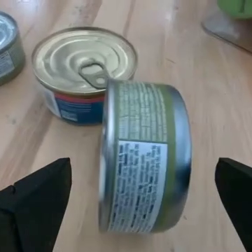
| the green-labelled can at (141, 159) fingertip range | 1.6 centimeters |
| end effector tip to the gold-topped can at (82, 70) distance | 10.0 centimeters |
